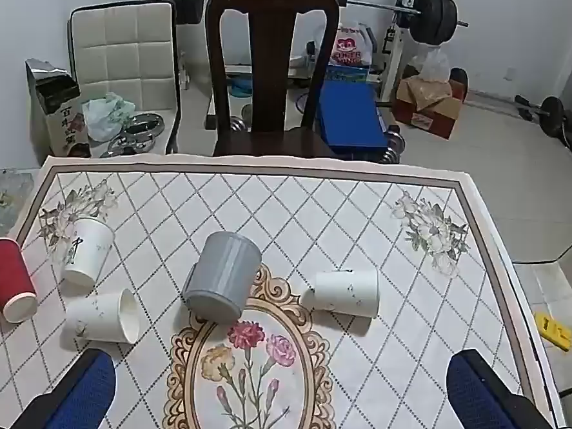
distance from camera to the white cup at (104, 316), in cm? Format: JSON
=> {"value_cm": 45.6}
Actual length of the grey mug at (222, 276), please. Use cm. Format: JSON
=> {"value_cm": 12.0}
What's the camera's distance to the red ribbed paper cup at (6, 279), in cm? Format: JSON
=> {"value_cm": 46.8}
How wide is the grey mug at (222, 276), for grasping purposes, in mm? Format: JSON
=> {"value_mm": 78}
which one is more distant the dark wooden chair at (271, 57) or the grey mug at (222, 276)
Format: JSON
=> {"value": "dark wooden chair"}
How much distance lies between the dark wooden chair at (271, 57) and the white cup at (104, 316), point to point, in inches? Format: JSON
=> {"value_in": 39.8}
